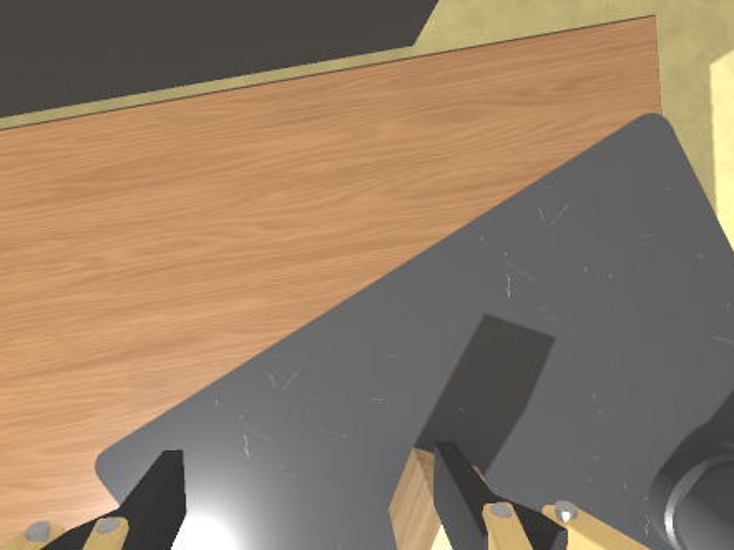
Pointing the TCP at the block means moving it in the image down.
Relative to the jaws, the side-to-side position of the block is 2.6 in right.
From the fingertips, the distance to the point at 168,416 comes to 8.5 in.
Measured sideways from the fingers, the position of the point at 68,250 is 6.4 in left.
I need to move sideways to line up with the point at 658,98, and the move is 9.0 in right.
